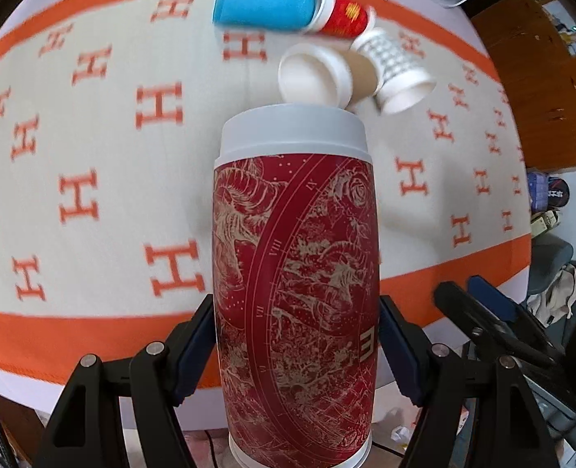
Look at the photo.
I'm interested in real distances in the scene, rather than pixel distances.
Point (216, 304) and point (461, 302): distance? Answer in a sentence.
From point (216, 304) to point (461, 302) it is 12.3 centimeters.
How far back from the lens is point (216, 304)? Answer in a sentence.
Relative to the camera, point (216, 304) sits at a depth of 9.3 centimeters.
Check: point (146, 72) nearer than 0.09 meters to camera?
Nope
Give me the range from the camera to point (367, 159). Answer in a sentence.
The range from the camera to point (367, 159) is 9.0 centimeters.
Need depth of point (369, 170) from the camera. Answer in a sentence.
Seen from the camera, point (369, 170) lies at a depth of 9.2 centimeters.
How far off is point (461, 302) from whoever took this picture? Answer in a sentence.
Along the camera's viewing axis, point (461, 302) is 11.0 centimeters out.
